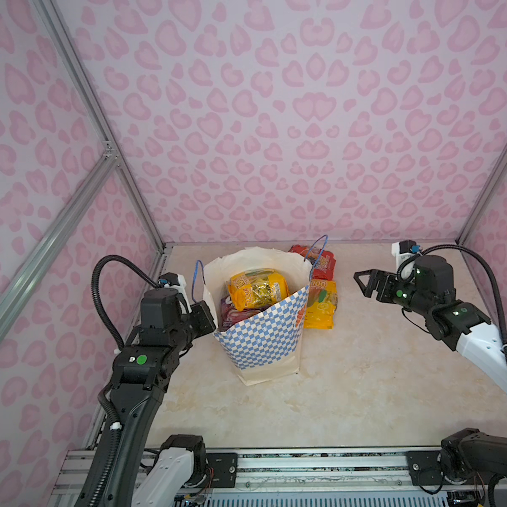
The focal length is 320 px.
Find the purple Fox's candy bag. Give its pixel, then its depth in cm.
(229, 315), 86.9 cm
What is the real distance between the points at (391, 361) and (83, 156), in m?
1.02
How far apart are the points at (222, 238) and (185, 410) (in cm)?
63.9
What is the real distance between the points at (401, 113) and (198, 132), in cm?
59.0
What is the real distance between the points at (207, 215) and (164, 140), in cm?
29.5
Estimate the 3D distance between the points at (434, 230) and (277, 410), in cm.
88.7
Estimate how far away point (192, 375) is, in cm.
89.9
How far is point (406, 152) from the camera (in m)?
0.99
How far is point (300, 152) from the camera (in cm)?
99.1
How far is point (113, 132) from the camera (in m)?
0.91
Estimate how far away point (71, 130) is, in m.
0.79
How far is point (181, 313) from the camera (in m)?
0.64
